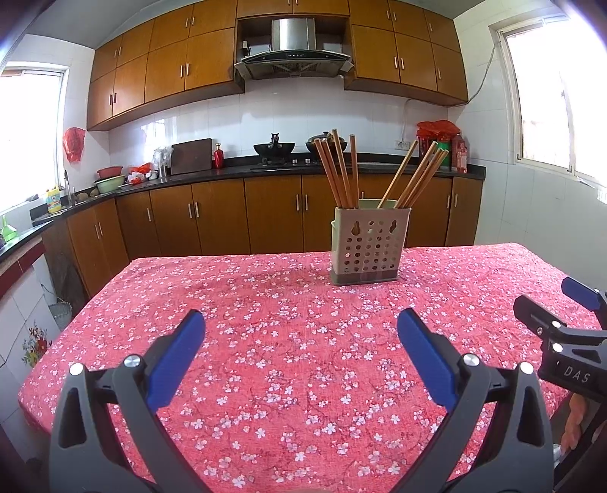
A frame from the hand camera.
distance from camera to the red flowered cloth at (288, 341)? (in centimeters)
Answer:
28.9 centimeters
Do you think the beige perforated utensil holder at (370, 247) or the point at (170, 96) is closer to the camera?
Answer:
The beige perforated utensil holder at (370, 247)
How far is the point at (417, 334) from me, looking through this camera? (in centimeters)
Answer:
8.9 centimeters
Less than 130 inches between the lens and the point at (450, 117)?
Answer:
Yes
